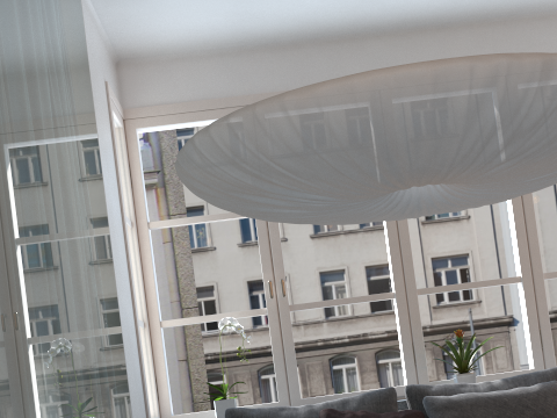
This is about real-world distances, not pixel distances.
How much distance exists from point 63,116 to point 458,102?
5.86ft

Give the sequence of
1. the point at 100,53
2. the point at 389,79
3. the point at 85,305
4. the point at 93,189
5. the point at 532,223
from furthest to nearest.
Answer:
1. the point at 532,223
2. the point at 100,53
3. the point at 93,189
4. the point at 85,305
5. the point at 389,79

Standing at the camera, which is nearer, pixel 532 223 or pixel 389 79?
pixel 389 79

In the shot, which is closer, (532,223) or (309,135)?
(309,135)

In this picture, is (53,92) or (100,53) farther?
(100,53)

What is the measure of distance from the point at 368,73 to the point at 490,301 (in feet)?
186

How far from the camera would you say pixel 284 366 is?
17.7 feet

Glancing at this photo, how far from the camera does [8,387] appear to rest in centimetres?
249

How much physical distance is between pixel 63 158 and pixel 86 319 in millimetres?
572

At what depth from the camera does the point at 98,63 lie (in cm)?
500

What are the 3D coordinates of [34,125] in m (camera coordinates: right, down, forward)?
(-0.76, -0.25, 3.30)

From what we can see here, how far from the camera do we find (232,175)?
114 inches

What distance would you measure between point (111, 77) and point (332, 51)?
1.18m

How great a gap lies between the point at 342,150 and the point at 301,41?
3120 millimetres

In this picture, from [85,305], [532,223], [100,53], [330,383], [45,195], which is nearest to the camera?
[45,195]

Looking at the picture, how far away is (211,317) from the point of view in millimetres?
5446

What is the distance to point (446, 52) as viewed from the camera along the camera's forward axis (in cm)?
570

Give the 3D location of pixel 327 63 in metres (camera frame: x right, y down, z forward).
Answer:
(0.27, -0.77, 5.69)

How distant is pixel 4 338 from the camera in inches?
99.4

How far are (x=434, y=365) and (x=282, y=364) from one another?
178ft

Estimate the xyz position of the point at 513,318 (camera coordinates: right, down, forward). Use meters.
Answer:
(13.19, 6.10, 56.92)

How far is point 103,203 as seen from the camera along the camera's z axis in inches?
178

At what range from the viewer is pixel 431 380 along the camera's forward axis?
58094 millimetres
